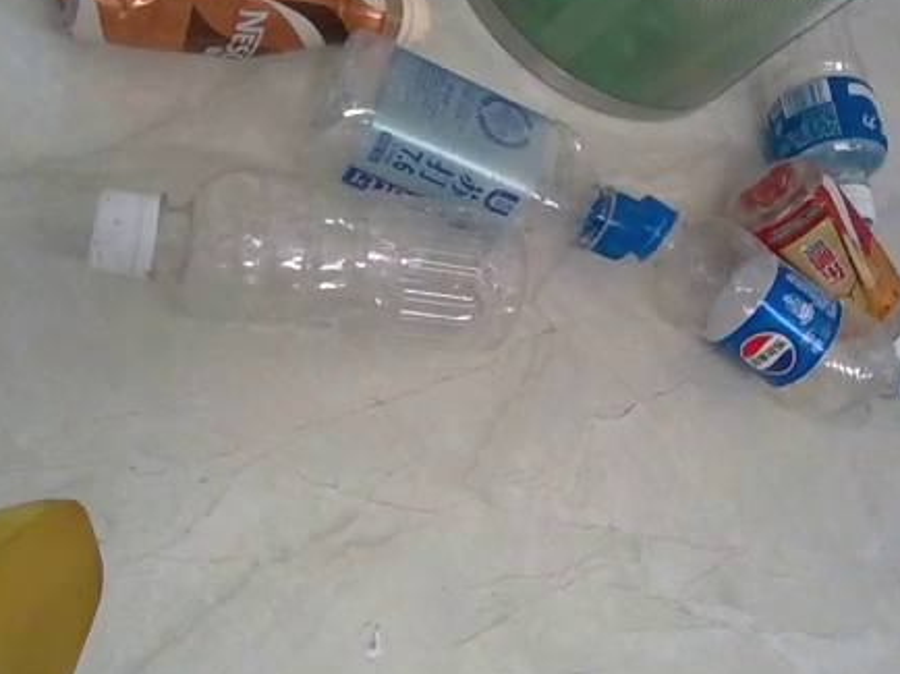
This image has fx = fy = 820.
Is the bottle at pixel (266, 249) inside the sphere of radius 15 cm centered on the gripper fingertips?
no
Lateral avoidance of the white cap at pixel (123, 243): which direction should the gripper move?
right
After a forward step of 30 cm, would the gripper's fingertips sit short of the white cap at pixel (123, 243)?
no
